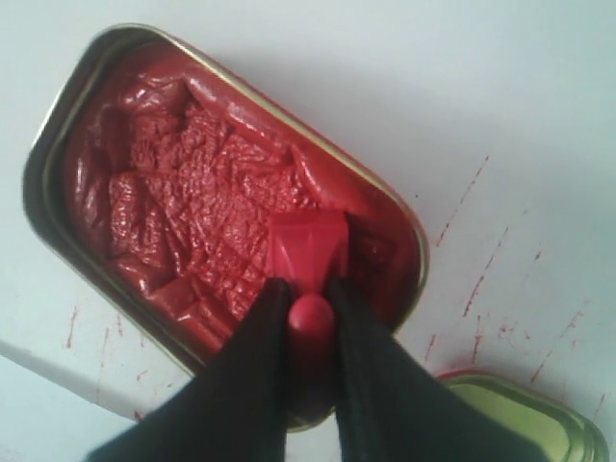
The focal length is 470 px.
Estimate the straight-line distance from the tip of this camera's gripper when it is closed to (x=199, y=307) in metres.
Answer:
0.042

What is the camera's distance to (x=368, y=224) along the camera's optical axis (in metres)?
0.134

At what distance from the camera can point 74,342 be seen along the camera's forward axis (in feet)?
0.641

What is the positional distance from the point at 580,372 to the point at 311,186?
138 millimetres

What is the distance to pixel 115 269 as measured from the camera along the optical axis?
0.151 metres

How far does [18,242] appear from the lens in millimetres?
191

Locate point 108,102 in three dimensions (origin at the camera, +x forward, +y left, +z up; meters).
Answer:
(0.149, 0.062, 0.034)

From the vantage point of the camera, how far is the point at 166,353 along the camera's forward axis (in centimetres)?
19.0

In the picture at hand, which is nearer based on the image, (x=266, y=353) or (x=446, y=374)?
(x=266, y=353)

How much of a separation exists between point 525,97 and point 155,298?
148mm

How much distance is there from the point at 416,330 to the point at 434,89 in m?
0.094

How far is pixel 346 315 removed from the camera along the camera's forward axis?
9.9cm

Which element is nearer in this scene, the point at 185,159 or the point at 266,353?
the point at 266,353

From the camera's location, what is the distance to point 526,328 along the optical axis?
0.613 ft

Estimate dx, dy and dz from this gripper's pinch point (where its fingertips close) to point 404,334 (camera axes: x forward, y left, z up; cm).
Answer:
(6.9, -3.9, -1.7)

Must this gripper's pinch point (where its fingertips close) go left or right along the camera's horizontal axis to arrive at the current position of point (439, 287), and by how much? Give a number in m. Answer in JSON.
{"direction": "right", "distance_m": 0.052}

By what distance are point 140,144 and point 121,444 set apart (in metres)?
0.102

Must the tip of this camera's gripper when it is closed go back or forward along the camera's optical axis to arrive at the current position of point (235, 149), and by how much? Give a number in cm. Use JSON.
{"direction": "forward", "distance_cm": 2.4}

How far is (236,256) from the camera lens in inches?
5.68

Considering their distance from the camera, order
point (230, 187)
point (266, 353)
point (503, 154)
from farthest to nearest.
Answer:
point (503, 154) > point (230, 187) > point (266, 353)

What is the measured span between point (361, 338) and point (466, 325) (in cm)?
11.4

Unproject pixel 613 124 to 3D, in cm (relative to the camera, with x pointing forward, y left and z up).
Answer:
(17.7, -11.3, 3.2)

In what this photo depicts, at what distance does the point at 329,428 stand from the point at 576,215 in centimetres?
12.7

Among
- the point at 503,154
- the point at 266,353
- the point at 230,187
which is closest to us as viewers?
the point at 266,353

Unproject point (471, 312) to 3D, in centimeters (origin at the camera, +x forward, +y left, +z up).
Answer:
(18.7, -6.4, -4.0)

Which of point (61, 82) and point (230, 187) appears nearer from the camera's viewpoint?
point (230, 187)

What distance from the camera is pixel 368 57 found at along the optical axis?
0.177m
